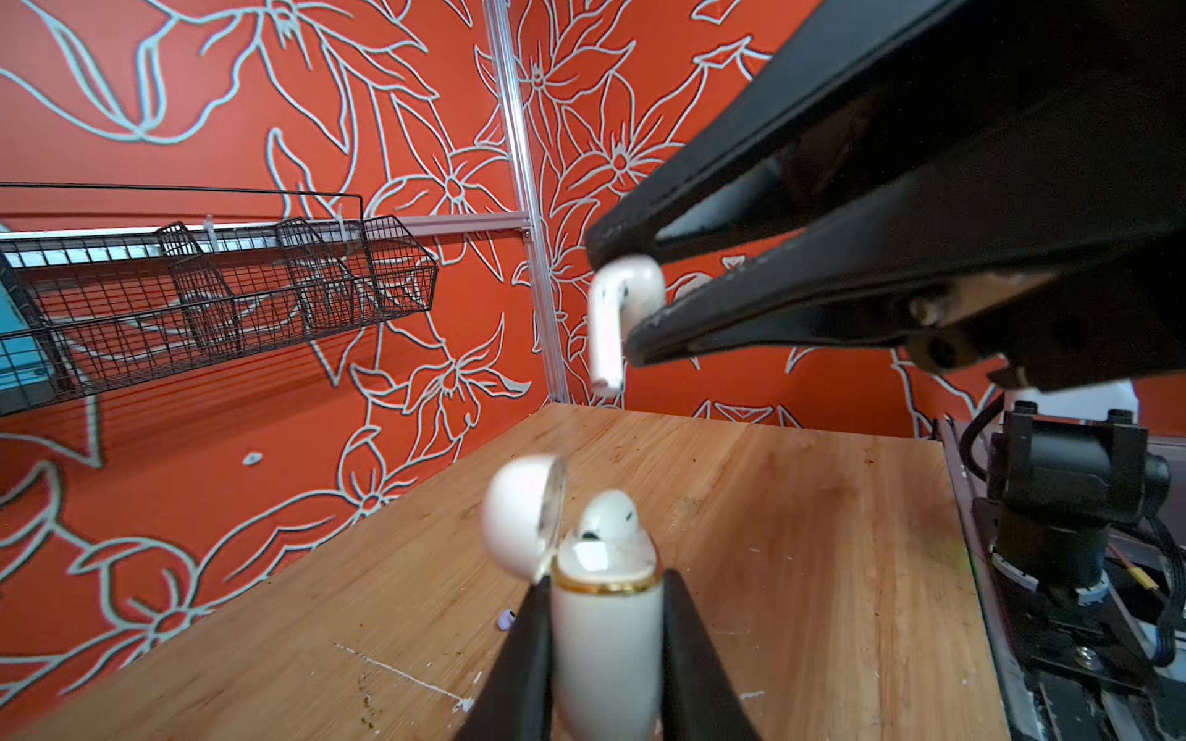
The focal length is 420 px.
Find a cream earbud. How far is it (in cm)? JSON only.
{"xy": [627, 289], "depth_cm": 8.6}
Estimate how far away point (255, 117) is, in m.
0.53
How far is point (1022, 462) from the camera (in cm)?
31.7
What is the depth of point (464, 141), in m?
0.80
